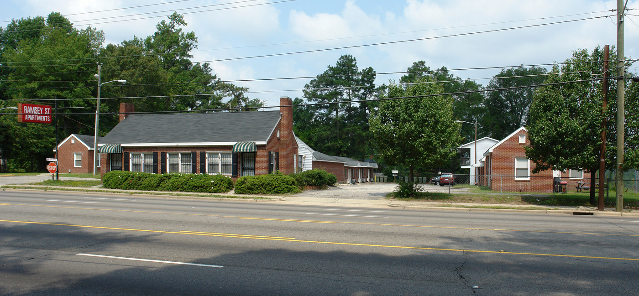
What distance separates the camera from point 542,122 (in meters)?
19.5

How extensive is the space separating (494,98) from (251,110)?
45.4 m

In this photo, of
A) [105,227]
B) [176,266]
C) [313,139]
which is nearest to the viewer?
[176,266]

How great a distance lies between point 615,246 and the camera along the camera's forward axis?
9.66m

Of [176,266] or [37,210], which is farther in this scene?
[37,210]

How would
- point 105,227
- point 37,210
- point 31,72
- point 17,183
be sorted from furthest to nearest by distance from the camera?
point 31,72 → point 17,183 → point 37,210 → point 105,227

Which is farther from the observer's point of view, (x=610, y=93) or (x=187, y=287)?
(x=610, y=93)

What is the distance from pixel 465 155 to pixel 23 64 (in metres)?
61.4

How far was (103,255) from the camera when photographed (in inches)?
315

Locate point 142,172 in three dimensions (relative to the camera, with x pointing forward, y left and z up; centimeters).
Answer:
(2731, 1211, -168)

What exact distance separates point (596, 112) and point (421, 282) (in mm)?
17069

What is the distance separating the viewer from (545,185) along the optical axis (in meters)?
28.5

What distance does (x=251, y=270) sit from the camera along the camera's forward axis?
275 inches

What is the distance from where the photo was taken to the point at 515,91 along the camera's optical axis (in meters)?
74.2

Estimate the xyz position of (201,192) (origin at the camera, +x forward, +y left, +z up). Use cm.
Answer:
(2480, 729, -275)

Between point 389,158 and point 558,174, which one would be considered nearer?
point 389,158

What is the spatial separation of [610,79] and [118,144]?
3024 cm

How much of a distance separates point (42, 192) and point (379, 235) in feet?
75.0

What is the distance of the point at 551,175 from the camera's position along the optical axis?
28734mm

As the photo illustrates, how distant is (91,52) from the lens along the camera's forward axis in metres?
59.8

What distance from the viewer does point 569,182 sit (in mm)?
30766

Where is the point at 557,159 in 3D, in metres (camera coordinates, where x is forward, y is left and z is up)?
(19.55, -11.61, -0.58)

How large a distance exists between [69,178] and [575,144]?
119 feet
